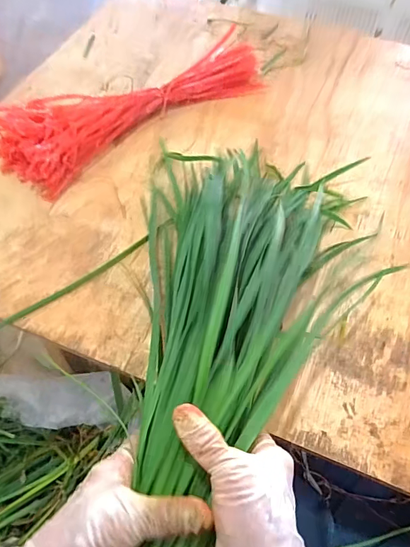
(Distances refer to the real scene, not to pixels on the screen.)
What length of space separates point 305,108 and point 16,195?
0.367 meters

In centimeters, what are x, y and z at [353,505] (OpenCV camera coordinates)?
(15.0, 23.5, 37.3)

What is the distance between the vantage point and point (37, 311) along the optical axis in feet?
1.250

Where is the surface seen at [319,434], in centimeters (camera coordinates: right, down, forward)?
(9.4, 13.3, 31.1)

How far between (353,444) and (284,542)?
13.4cm

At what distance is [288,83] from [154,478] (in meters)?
0.521

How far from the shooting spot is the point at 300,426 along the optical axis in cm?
31.5

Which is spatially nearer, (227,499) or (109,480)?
(227,499)

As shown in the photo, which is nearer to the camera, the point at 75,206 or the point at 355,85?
the point at 75,206

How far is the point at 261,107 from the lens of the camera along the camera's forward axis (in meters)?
0.546

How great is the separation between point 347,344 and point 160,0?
0.626 m

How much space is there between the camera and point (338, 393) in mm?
331

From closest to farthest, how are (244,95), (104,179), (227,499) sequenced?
(227,499), (104,179), (244,95)

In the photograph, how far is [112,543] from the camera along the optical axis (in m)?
0.206

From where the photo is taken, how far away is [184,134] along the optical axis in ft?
1.704

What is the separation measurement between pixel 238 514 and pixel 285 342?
13.2 centimetres

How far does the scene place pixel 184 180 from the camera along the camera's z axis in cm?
46.9

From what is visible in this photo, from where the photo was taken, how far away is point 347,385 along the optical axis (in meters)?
0.335

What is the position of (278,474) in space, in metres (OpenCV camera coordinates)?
(0.045, 0.122, 0.227)

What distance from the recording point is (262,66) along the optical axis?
1.947 ft

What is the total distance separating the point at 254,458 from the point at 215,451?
25mm

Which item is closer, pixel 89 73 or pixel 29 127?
pixel 29 127

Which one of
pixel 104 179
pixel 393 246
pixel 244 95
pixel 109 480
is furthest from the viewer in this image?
pixel 244 95
